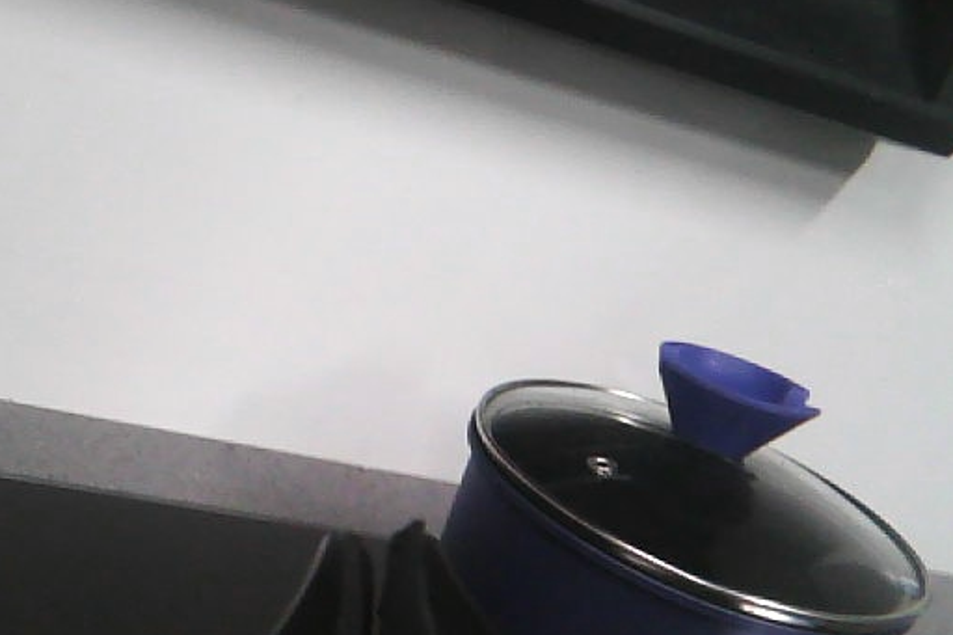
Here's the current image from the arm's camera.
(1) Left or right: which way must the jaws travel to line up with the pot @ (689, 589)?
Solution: To grasp the pot @ (689, 589), the jaws have to slide right.
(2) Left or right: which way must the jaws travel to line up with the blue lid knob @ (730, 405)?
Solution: To grasp the blue lid knob @ (730, 405), the jaws have to slide right.
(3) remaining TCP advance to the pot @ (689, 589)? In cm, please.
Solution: In the gripper's forward direction, the gap from the tips to the pot @ (689, 589) measures 12.9 cm.
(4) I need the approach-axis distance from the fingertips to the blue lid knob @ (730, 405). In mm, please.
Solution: In the pointing direction, the distance still to close between the jaws and the blue lid knob @ (730, 405) is 185 mm.
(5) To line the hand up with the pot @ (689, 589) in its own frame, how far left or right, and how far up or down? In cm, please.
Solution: Aligning the claw with the pot @ (689, 589) in gripper coordinates takes 9.2 cm right and 9.2 cm down.
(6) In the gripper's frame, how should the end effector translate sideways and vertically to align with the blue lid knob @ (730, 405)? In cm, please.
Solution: The sideways and vertical offset from the gripper's axis to the blue lid knob @ (730, 405) is 12.0 cm right and 5.8 cm down.
